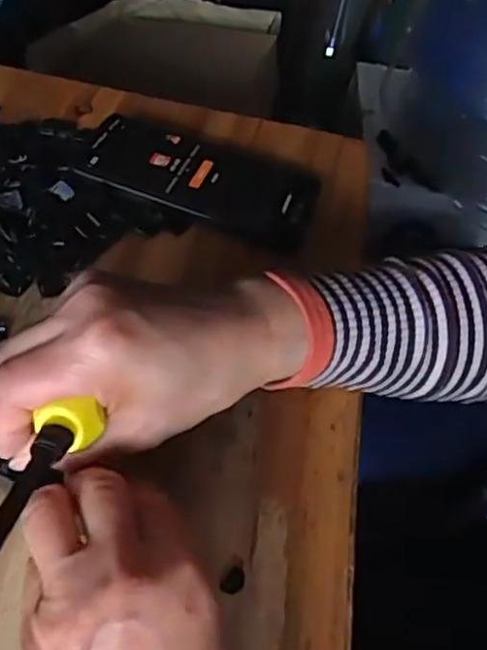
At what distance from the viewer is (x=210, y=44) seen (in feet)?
3.125

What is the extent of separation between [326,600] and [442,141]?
0.733 m

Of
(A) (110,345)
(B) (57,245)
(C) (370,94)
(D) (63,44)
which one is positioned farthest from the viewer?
(C) (370,94)

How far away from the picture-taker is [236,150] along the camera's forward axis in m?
0.479

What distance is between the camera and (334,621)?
284 millimetres

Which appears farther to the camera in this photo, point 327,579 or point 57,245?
point 57,245

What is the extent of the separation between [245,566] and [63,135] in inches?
12.88

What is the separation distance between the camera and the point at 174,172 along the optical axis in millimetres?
445

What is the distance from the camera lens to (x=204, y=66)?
992mm

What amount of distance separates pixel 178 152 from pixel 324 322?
21.8cm

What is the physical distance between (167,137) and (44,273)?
15.3 cm

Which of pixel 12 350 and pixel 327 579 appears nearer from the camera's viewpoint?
pixel 12 350

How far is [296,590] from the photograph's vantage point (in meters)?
0.288

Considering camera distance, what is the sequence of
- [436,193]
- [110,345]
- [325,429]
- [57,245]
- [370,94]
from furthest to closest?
[370,94]
[436,193]
[57,245]
[325,429]
[110,345]

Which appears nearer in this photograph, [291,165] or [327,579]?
[327,579]

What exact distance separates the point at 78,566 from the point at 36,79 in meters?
0.434

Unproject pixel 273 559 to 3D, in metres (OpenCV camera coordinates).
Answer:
(0.012, 0.098, 0.296)

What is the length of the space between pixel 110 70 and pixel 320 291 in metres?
0.873

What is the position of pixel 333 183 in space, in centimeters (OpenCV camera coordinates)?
(6.4, -10.2, 47.6)

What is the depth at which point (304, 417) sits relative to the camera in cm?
34.8

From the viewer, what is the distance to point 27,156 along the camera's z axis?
43.6 cm

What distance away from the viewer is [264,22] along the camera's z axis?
1.115m

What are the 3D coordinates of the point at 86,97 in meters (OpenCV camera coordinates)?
(-0.126, -0.184, 0.513)
